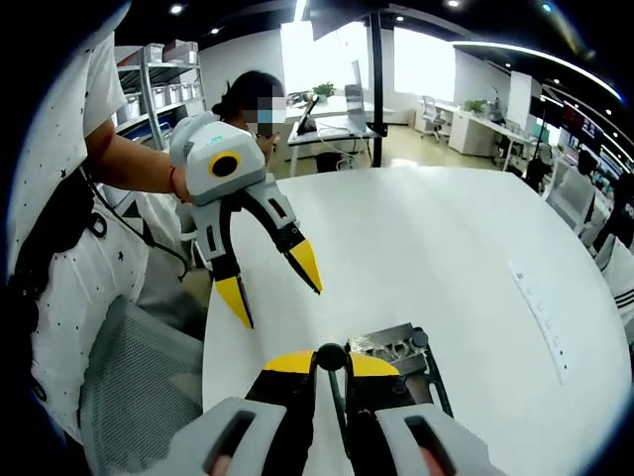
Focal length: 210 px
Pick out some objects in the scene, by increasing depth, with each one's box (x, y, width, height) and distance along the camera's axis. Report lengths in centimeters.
- white desk: [285, 96, 88, 28], 207.4 cm
- green potted plant: [312, 82, 23, 18], 223.8 cm
- green potted plant: [464, 100, 21, 16], 239.4 cm
- white desk: [436, 103, 94, 68], 253.1 cm
- white office chair: [421, 96, 27, 46], 311.9 cm

